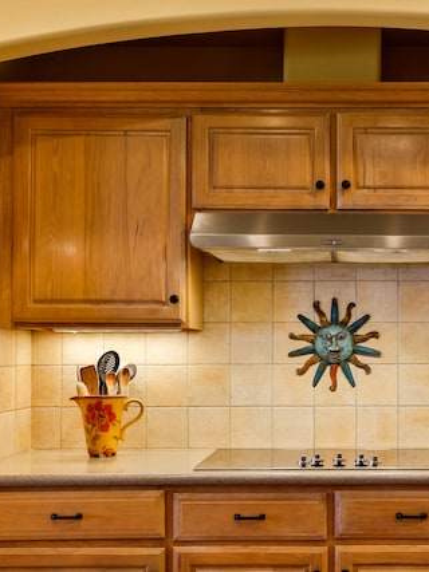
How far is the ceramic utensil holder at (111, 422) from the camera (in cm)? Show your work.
Edges: (72, 401), (141, 401)
Physical span across the view ~ 24.3 cm
Span in pixels = 141 - 72 = 69 px
Focal length ~ 850 px
Distance from the camera = focal length * physical span / span in pixels = 850 * 24.3 / 69 = 299.3 cm
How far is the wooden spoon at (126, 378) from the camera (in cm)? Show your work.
Edges: (128, 364), (119, 395)
Physical span across the view ~ 11.6 cm
Span in pixels = sqrt((128 - 119)**2 + (395 - 364)**2) = 32 px
Distance from the camera = focal length * physical span / span in pixels = 850 * 11.6 / 32 = 308.1 cm
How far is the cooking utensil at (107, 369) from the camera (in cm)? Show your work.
Edges: (117, 352), (99, 393)
Physical span across the view ~ 17.0 cm
Span in pixels = sqrt((117 - 99)**2 + (393 - 352)**2) = 45 px
Distance from the camera = focal length * physical span / span in pixels = 850 * 17.0 / 45 = 321.1 cm
